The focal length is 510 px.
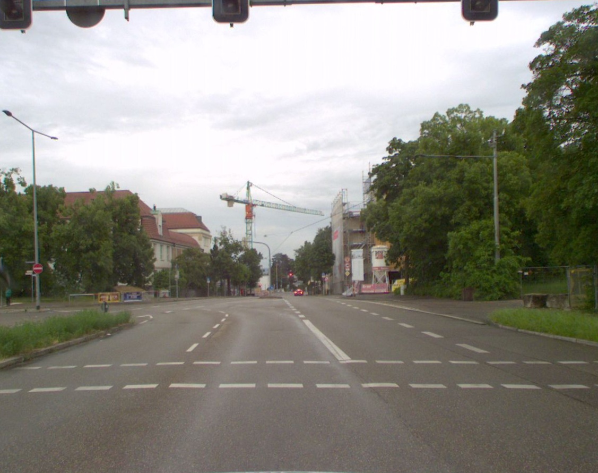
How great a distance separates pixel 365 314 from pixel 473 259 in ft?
50.0

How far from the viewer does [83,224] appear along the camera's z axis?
50051 millimetres

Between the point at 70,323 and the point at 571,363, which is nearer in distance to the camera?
the point at 571,363

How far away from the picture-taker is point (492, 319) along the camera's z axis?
60.0 ft

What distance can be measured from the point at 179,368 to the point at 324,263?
221 ft

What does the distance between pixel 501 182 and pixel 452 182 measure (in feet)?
11.3

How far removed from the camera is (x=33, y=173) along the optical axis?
31.3 meters

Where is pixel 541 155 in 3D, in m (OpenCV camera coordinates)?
(8.20, -2.67, 18.50)

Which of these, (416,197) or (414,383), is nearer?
(414,383)

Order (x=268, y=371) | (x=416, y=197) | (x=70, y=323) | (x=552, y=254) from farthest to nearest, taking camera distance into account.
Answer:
(x=416, y=197), (x=552, y=254), (x=70, y=323), (x=268, y=371)

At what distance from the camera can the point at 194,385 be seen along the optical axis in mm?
7148

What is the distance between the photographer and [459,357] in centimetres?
1034

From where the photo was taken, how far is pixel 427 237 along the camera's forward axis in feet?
130

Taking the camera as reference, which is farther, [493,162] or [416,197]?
[416,197]

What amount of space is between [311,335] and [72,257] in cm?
4183

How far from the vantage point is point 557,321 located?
1518cm

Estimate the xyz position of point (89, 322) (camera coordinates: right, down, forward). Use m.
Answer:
(-6.44, 2.60, 15.14)

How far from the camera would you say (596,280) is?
71.5 feet

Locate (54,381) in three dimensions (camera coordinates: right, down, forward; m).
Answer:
(-3.94, 2.29, 7.85)

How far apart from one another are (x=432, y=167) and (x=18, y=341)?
128ft

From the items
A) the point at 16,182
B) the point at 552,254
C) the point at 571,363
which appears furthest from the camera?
the point at 16,182

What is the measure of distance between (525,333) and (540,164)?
6.39 m

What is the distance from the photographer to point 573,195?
57.2 feet
